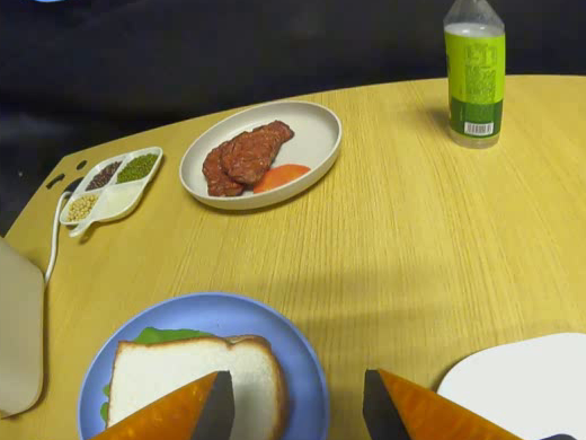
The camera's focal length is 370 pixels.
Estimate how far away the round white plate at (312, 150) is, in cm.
45.1
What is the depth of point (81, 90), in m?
0.585
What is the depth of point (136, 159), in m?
0.516
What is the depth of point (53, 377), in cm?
28.0
